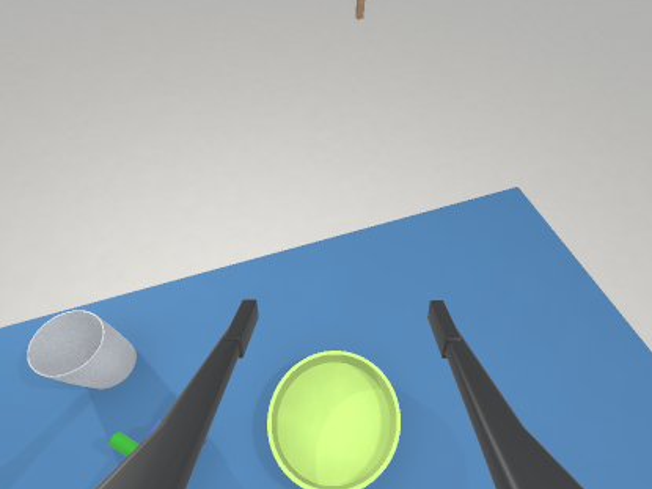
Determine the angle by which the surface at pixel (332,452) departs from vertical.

Around 90 deg

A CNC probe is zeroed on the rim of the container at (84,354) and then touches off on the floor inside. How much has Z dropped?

Around 2.9in

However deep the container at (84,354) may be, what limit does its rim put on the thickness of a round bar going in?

Around 2.4in

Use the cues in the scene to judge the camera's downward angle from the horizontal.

Around 56 deg

